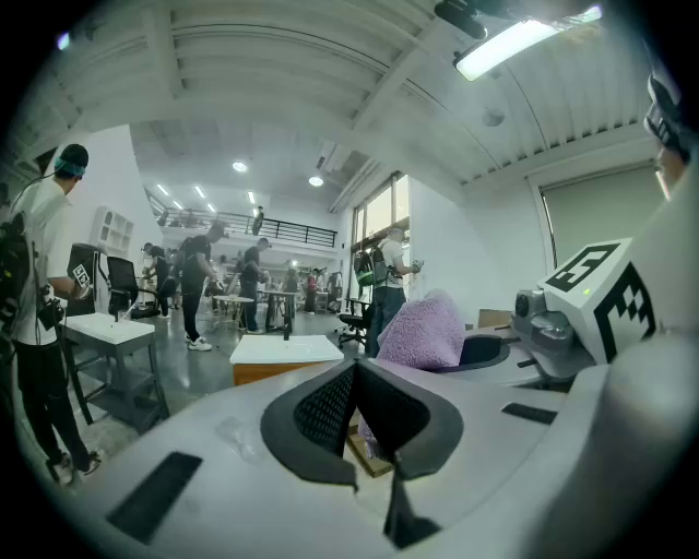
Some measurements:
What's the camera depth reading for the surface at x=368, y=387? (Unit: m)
0.1 m
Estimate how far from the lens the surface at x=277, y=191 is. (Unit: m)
5.4 m
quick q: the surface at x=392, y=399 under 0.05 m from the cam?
no
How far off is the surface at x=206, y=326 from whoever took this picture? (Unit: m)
2.2 m
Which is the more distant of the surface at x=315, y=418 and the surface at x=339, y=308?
the surface at x=339, y=308
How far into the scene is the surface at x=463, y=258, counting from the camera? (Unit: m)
2.1 m
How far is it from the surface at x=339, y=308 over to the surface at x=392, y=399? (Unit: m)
5.7 m
